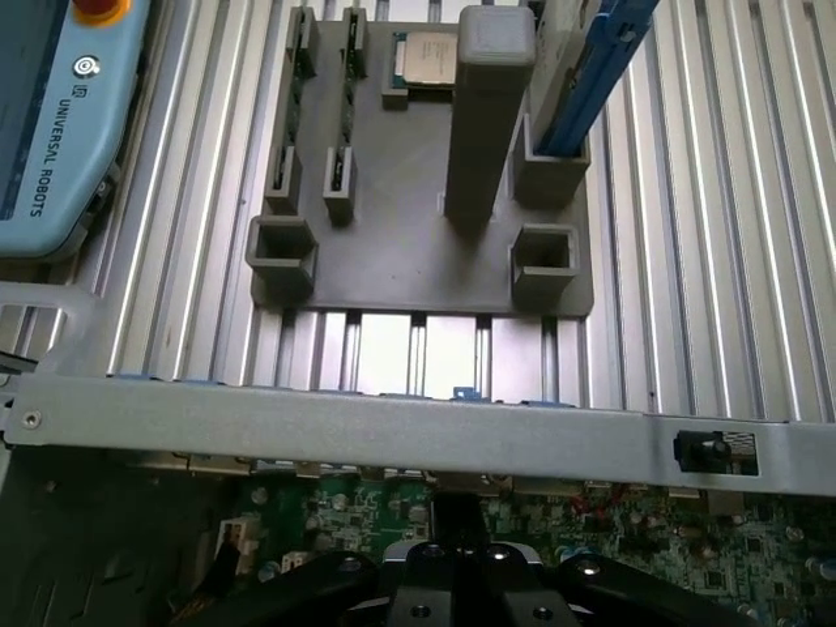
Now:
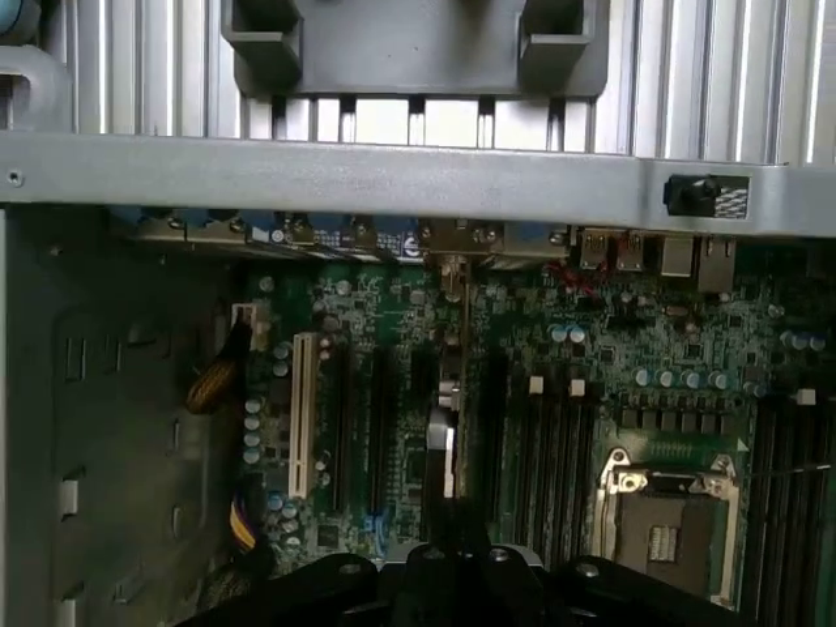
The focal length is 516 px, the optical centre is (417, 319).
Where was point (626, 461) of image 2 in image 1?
out of view
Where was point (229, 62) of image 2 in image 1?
[247, 278]
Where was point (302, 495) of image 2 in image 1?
out of view
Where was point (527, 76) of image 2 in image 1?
[520, 299]
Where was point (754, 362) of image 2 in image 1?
[783, 594]
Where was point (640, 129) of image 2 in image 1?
[629, 346]
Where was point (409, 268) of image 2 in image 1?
[408, 482]
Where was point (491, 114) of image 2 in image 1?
[488, 329]
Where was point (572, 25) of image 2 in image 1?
[560, 258]
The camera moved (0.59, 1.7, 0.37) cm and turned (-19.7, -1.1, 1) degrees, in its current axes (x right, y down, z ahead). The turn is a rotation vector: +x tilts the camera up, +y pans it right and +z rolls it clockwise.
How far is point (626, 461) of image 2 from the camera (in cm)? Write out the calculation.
Same point in image 1: out of view, so can't triangulate
Depth by eye: about 27.3 cm
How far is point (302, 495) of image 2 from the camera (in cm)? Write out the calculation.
Same point in image 1: out of view, so can't triangulate
Depth by eye: about 26.6 cm
